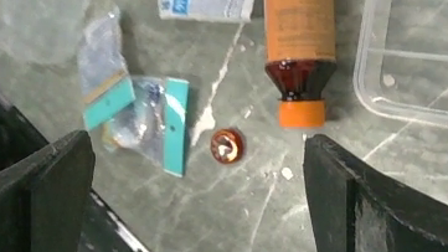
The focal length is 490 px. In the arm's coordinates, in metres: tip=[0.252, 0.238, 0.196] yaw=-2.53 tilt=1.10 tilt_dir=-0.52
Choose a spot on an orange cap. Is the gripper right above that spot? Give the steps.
Orange cap: pixel (297, 114)
Where the gripper would land: (407, 126)
Gap right in the picture ≈ -0.054 m
Gap up in the picture ≈ 0.007 m
Picture right, in the arm's axes = (cos(yaw), sin(yaw)) = (cos(-2.53), sin(-2.53)) = (-0.819, -0.574)
Picture up, in the arm's axes = (-sin(yaw), cos(yaw)) = (0.574, -0.819)
Move = gap right * picture right + gap up * picture up = -0.054 * (-0.819, -0.574) + 0.007 * (0.574, -0.819) = (0.048, 0.025) m
New position = tip + move = (0.252, 0.238) + (0.048, 0.025) = (0.300, 0.263) m
Distance to move = sqrt(0.048^2 + 0.025^2) = 0.054 m
Lined up (within 0.02 m)? 0.054 >= 0.02, so no
